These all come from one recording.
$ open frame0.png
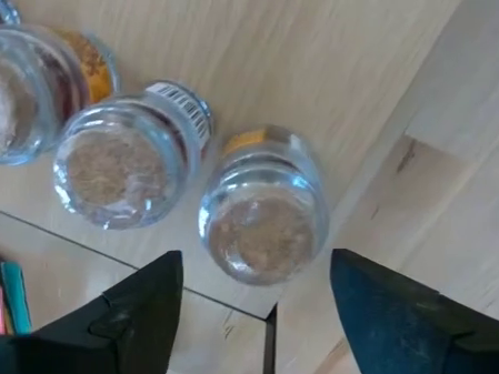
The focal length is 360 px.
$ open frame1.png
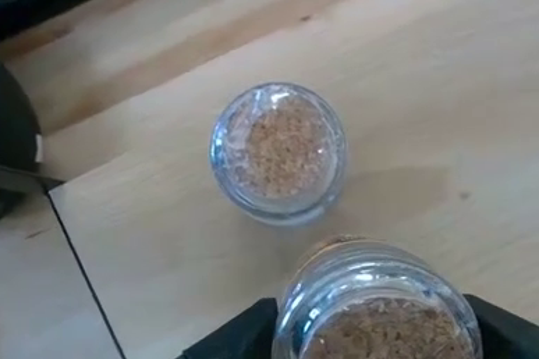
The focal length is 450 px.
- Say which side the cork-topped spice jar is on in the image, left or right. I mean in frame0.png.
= left
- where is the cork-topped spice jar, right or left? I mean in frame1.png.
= right
